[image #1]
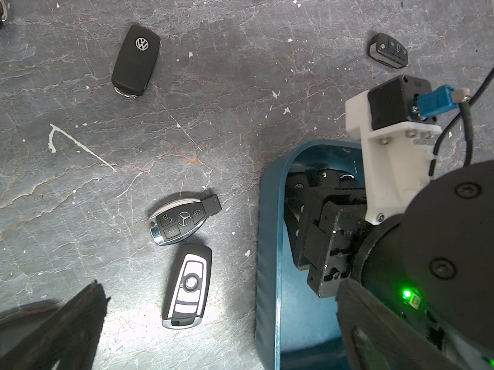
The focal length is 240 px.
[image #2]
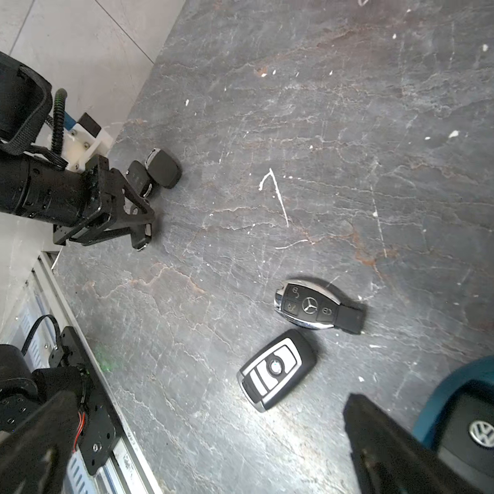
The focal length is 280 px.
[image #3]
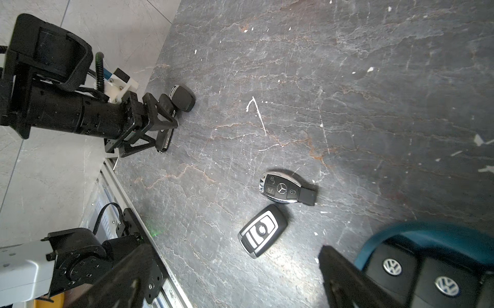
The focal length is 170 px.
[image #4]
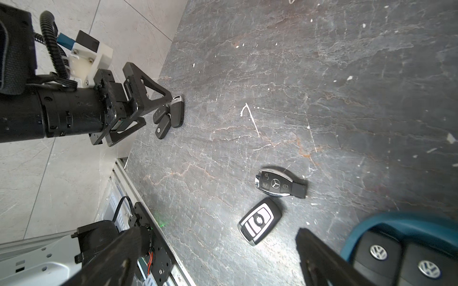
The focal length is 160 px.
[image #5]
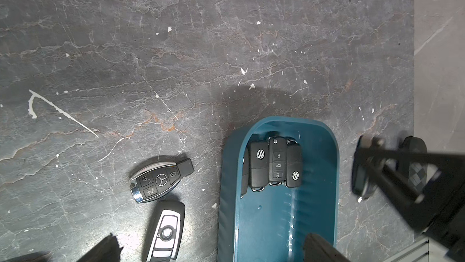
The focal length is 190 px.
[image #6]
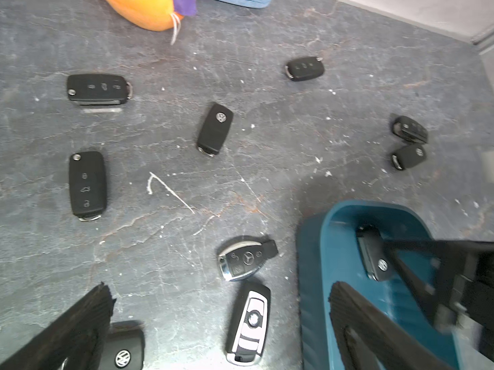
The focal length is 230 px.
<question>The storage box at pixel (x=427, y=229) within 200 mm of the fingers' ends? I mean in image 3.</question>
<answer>yes</answer>
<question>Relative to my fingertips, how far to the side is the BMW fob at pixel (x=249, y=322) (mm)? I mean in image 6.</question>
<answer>Roughly 31 mm to the right.</answer>
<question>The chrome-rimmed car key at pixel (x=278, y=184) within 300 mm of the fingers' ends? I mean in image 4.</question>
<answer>yes</answer>
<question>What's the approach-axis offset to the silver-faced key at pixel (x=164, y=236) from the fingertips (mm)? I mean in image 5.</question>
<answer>Around 86 mm forward.</answer>
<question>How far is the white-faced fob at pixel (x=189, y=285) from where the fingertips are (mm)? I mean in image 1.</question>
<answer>It measures 152 mm.</answer>
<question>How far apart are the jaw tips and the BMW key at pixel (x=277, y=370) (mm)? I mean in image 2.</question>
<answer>Something like 159 mm.</answer>
